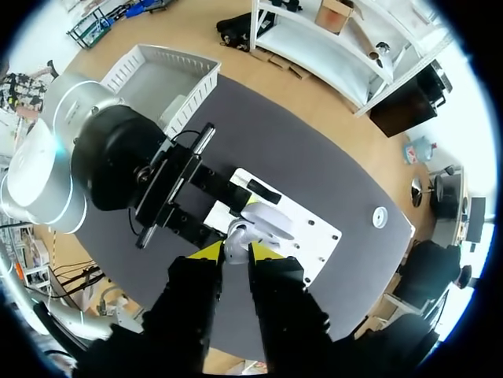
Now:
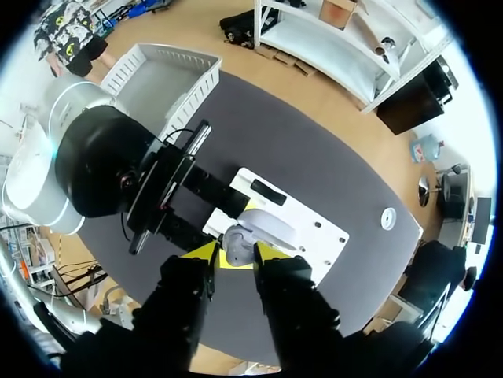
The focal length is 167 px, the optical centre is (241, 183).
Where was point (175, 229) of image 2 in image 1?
[183, 222]
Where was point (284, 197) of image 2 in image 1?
[279, 196]
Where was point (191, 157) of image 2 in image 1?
[197, 156]
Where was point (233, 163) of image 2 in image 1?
[229, 164]
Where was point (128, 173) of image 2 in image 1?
[145, 169]
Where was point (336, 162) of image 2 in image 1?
[329, 163]
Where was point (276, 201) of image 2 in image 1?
[271, 200]
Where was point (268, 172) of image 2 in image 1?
[263, 172]
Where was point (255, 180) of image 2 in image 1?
[252, 180]
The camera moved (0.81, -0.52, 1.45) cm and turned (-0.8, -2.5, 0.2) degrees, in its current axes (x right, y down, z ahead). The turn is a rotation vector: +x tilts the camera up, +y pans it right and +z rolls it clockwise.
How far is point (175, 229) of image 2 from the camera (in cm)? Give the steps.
In image 1: (183, 222)
Lens distortion: too large to triangulate
Estimated depth ≈ 12.0 cm
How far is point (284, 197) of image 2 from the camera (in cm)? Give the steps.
In image 1: (279, 196)
Lens distortion: small
Corrected for the turn = (279, 196) rotated by (0.8, 2.5, -0.2) degrees = (287, 194)
Disparity in x = 287 - 284 = 3 px, too small to triangulate
Estimated depth ≈ 29.0 cm
